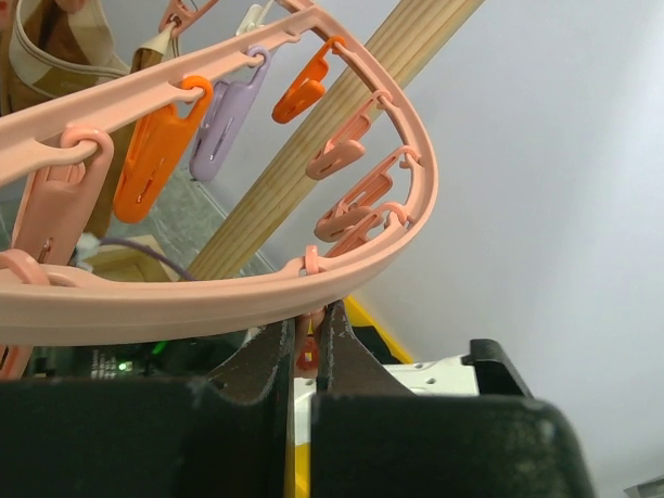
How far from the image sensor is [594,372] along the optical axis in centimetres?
69.2

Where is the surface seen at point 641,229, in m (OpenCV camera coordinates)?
(0.444, -0.028, 0.600)

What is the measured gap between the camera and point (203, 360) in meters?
0.326

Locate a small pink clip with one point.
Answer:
(305, 343)

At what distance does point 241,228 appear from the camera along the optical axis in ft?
1.543

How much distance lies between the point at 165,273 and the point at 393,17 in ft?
1.411

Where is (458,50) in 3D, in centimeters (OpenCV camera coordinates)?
(18.6, -29.3, 62.7)

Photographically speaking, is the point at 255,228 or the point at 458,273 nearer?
the point at 255,228

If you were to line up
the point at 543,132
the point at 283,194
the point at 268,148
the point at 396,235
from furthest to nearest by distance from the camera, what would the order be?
1. the point at 268,148
2. the point at 543,132
3. the point at 283,194
4. the point at 396,235

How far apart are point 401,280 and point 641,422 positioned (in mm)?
455

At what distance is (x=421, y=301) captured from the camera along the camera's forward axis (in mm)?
777

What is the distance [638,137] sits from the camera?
56.8 cm

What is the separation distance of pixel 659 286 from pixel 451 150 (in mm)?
365

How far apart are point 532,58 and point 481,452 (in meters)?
0.684

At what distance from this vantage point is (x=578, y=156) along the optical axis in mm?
605

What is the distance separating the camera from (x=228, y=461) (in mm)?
46

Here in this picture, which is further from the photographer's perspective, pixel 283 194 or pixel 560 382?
pixel 560 382

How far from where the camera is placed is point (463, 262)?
28.45 inches
